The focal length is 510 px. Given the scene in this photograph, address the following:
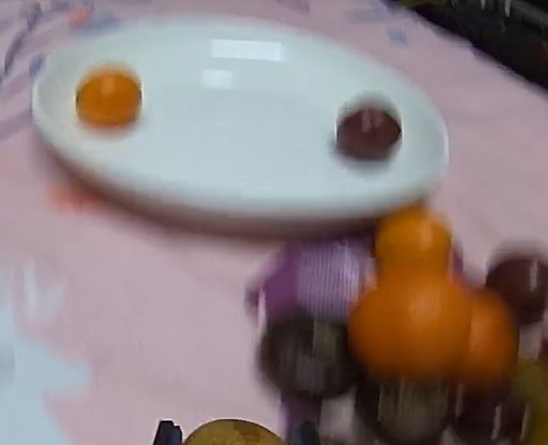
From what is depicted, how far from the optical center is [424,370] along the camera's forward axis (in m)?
0.16

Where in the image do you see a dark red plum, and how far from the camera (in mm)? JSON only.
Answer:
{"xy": [368, 137], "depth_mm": 294}

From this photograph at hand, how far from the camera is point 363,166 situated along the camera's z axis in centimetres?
30.9

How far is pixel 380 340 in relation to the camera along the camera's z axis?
0.536 feet

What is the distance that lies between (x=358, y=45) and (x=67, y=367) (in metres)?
0.43

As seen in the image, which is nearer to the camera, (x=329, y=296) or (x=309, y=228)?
(x=329, y=296)

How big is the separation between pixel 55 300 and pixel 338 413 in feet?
0.41

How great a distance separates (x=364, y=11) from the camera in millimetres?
593

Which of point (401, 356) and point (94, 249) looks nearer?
point (401, 356)

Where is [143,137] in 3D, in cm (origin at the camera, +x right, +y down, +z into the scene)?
(-7.7, -5.3, 29.6)

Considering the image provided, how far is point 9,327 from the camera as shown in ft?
0.60

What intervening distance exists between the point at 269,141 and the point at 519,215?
0.567 ft

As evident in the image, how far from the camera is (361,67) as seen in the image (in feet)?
1.28

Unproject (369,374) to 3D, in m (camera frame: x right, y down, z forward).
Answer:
(0.036, 0.055, 0.180)

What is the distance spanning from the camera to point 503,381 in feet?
0.62

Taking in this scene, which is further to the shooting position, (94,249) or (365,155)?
(365,155)

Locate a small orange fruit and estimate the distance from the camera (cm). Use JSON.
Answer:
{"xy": [109, 98], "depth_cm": 27.7}

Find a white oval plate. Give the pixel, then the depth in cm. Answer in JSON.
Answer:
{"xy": [242, 174], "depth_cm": 28.4}

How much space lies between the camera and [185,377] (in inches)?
7.25

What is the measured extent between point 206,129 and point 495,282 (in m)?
0.19
